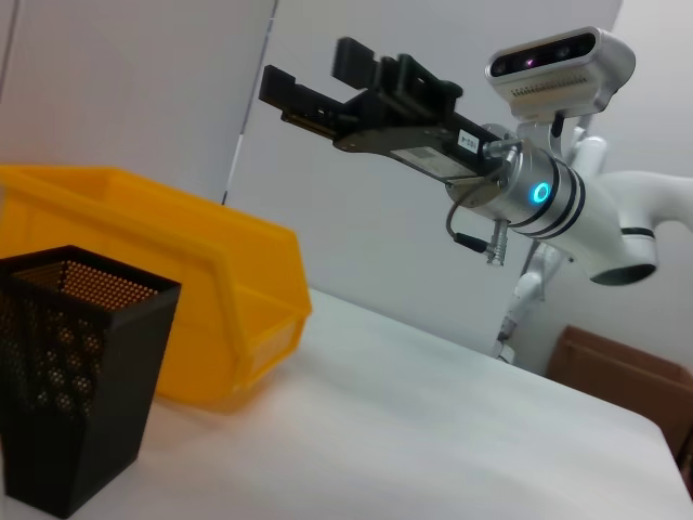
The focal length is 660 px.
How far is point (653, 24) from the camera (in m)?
2.52
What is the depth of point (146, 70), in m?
0.65
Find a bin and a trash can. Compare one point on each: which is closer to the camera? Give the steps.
Bin: pixel (220, 281), depth ≈ 42.9 cm
Trash can: pixel (88, 319), depth ≈ 30.1 cm
Comparison: 30.1 < 42.9
Answer: trash can
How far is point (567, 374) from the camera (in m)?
2.54
